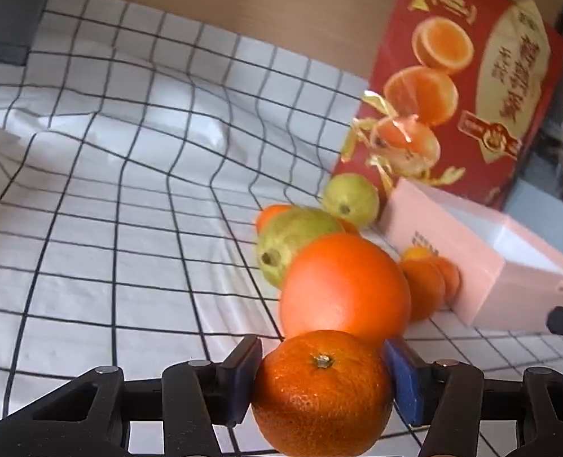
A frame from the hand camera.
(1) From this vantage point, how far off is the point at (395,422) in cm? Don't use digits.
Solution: twenty centimetres
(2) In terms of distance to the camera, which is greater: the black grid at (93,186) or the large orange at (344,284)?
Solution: the black grid
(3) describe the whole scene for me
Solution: A gripper with black and blue fingers is closed around an orange citrus fruit above a white cloth with a black grid pattern. Behind it are more orange fruits and a couple of green ones. A pink open box and a red package printed with oranges stand at the back right.
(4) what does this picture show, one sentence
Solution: A robot-style gripper holds an orange citrus fruit in front of other fruit, a pink box and a red package on a checked cloth.
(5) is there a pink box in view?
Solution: Yes, there's an open pink box on the right.
